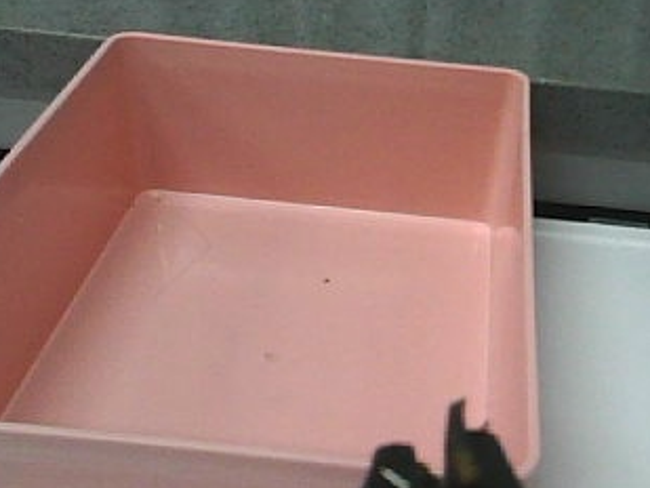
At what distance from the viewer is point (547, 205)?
64.9 cm

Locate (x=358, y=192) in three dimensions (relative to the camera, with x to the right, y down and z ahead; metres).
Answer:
(0.020, -0.031, 0.628)

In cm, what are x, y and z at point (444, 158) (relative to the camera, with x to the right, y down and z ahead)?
(7.1, -5.0, 60.6)

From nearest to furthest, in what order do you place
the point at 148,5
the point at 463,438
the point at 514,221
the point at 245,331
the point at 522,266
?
the point at 463,438 < the point at 522,266 < the point at 514,221 < the point at 245,331 < the point at 148,5

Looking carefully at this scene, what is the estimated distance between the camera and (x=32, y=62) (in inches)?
24.81

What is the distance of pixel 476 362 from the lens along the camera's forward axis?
51.9 centimetres

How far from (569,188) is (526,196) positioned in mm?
185

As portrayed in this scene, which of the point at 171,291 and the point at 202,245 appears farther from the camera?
the point at 202,245

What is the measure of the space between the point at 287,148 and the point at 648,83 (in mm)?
217

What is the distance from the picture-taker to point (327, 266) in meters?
0.58

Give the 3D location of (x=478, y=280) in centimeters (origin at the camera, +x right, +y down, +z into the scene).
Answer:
(8.6, 2.1, 57.6)

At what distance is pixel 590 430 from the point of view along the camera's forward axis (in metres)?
0.48

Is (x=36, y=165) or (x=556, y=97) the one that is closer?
(x=36, y=165)

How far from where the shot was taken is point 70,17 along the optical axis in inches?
25.19

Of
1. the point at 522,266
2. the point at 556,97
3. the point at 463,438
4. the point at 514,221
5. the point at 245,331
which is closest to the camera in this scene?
the point at 463,438

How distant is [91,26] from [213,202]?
12.6 cm

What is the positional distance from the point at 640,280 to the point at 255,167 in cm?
23.7

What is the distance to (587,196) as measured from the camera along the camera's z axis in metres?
0.64

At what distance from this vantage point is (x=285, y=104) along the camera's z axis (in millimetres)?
601

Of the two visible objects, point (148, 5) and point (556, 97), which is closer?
point (556, 97)

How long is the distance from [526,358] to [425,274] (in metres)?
0.22

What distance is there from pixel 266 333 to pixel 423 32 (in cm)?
22.9

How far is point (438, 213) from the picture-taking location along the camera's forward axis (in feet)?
2.06
